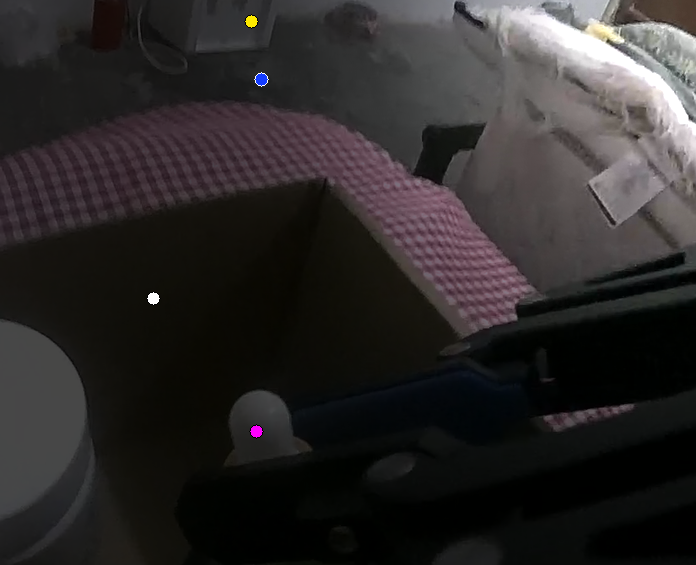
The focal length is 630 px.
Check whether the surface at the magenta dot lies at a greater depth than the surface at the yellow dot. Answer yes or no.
no
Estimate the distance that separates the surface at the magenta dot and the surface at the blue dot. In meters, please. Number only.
1.533
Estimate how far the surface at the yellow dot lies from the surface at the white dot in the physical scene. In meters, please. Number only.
1.597
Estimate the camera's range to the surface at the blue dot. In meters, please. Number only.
1.532
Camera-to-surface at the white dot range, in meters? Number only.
0.175
